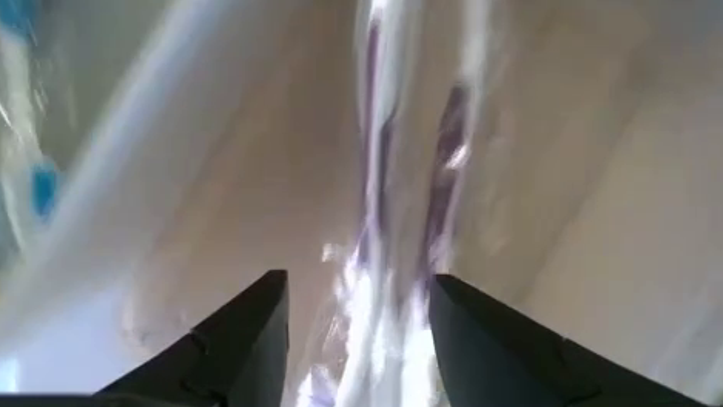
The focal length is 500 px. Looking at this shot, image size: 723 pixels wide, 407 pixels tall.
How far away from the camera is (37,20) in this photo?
0.413 ft

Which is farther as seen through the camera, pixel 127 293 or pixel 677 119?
pixel 677 119

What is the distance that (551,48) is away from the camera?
0.540 feet

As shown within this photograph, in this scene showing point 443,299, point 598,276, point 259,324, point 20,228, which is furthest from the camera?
point 598,276

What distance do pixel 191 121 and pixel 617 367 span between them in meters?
0.122

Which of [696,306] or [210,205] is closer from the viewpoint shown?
[210,205]

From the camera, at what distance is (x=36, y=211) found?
12.3cm

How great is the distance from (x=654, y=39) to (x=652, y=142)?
1.30 inches

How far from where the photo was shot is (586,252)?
0.548 ft

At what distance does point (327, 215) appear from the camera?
15.4cm

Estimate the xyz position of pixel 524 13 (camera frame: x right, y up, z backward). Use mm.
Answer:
(51, 60, -163)

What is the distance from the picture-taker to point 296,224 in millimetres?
152

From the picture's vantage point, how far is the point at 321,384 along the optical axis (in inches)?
5.70

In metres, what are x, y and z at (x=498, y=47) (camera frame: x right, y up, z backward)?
(0.042, 0.049, -0.162)

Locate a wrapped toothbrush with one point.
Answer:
(383, 245)

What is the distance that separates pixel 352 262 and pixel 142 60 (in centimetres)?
8.6

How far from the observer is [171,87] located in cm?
14.2

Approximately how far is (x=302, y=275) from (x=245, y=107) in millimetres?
54
